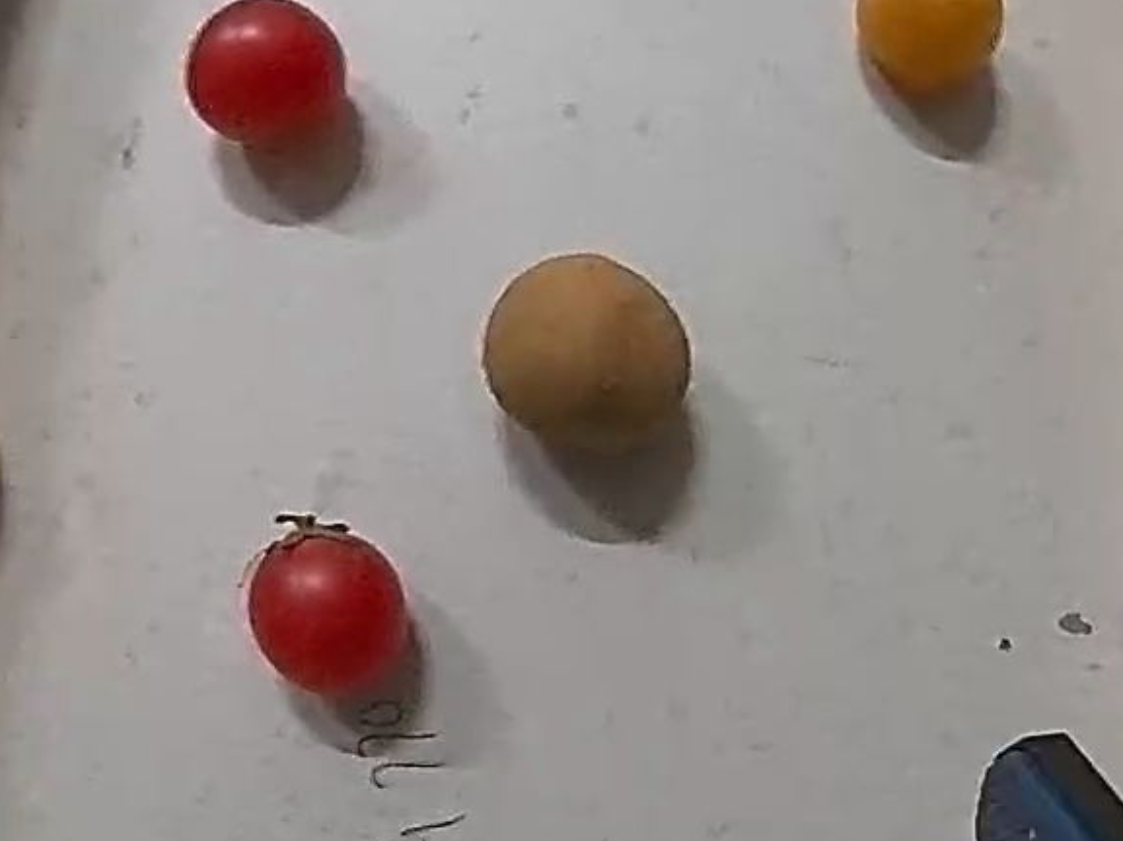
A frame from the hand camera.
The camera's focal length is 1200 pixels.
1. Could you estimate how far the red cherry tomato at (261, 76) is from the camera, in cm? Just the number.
15.5
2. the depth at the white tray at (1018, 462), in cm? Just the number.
16.2
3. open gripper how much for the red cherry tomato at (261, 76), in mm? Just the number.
21
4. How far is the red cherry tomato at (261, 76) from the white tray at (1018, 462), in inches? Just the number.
4.7
